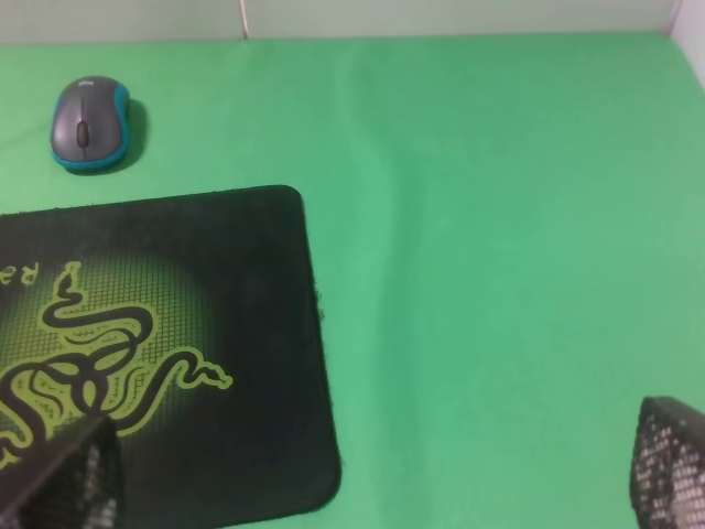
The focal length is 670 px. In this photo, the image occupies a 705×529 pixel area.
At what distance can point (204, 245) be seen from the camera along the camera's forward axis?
0.475 meters

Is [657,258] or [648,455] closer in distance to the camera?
[648,455]

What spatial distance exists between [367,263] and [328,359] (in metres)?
0.081

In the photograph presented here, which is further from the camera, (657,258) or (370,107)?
(370,107)

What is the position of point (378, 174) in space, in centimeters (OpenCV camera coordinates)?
(1.8, -7.1, 52.3)

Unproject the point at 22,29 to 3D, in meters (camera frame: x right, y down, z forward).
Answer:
(-0.308, -0.220, 0.627)

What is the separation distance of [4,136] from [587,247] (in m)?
0.464

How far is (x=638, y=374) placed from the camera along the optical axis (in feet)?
1.342

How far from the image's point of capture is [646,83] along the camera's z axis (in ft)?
1.966

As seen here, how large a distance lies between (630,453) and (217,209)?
317mm

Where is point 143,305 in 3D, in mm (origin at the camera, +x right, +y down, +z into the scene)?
(-138, 26, 441)

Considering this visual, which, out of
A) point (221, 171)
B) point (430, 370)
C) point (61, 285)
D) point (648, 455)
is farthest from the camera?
point (221, 171)

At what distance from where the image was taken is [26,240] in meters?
0.478

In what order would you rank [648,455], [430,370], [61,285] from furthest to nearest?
1. [61,285]
2. [430,370]
3. [648,455]

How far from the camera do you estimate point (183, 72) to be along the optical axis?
2.000 ft

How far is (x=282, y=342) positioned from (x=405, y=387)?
0.083 m

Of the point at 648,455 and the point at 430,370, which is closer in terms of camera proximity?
the point at 648,455

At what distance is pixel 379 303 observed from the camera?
0.442 m

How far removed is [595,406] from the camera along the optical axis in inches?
15.57

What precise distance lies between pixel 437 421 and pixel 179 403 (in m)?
0.151

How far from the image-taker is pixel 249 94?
58.9 cm

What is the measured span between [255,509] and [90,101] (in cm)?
34.2

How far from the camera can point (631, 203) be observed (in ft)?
1.649
